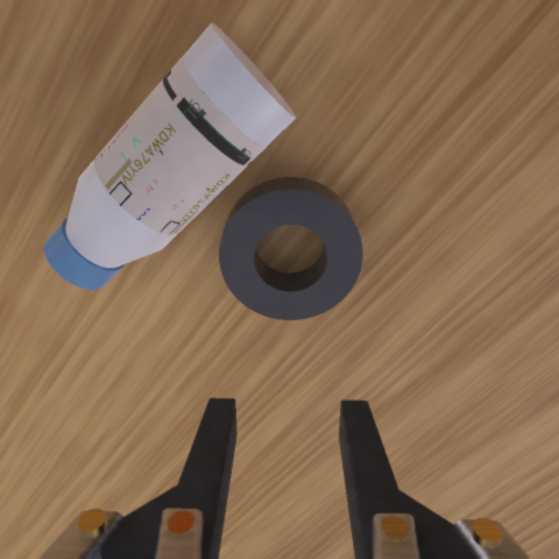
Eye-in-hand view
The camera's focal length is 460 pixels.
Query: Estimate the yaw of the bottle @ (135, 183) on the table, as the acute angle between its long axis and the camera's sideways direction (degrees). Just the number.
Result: 43
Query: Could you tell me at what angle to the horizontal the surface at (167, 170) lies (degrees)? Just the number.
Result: 2
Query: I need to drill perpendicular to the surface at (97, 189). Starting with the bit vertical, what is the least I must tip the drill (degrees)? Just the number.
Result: 36
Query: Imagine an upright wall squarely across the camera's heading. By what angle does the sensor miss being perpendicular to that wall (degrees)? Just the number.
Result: 27
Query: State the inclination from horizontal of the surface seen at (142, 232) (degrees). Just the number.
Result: 27
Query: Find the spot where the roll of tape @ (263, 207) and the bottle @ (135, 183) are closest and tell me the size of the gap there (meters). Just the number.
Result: 0.011
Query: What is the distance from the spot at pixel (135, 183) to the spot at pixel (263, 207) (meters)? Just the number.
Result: 0.052
